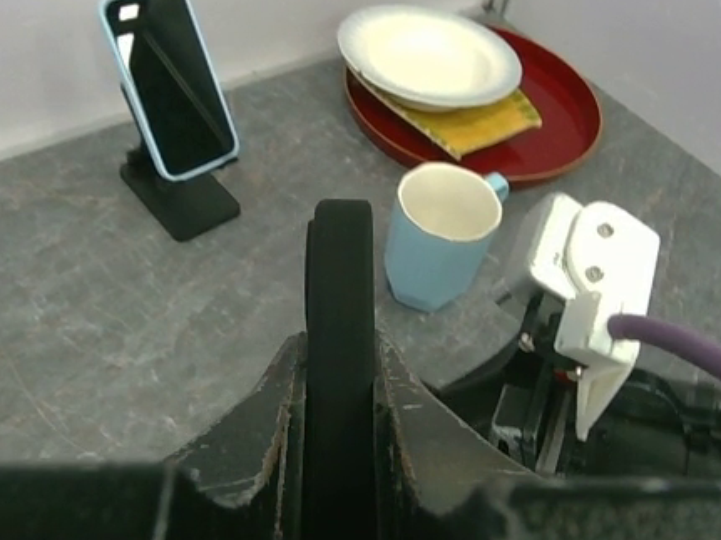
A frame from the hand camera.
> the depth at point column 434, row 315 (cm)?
About 58 cm.
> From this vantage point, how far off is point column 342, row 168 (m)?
About 0.68 m.
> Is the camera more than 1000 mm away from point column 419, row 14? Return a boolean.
False
